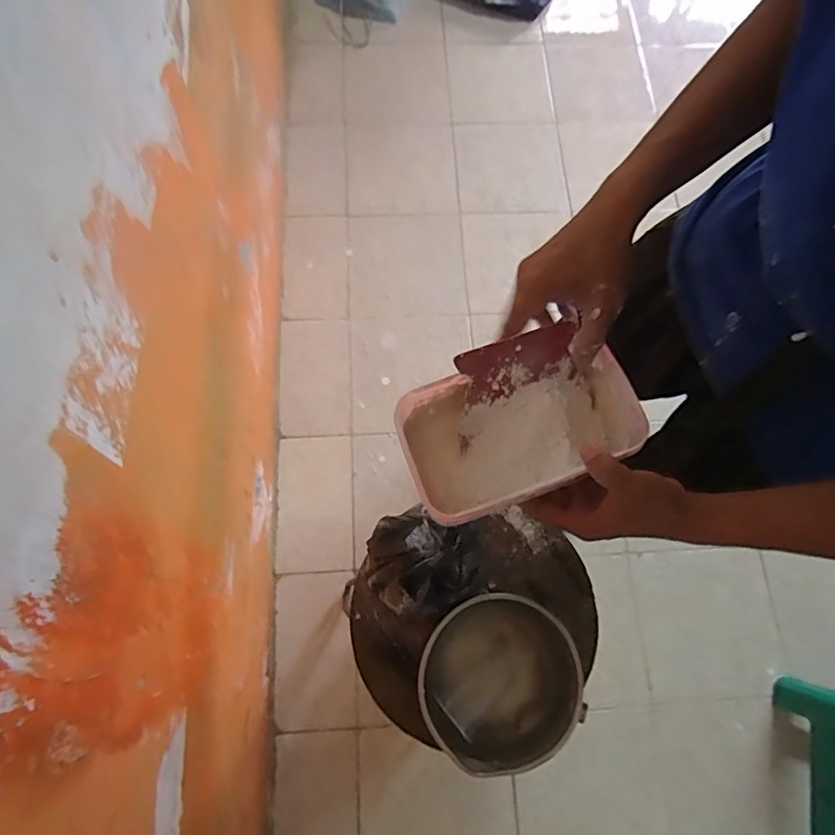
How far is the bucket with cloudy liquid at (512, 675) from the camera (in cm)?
64.8
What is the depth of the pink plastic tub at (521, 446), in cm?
44.7
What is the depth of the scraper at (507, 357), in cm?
43.5
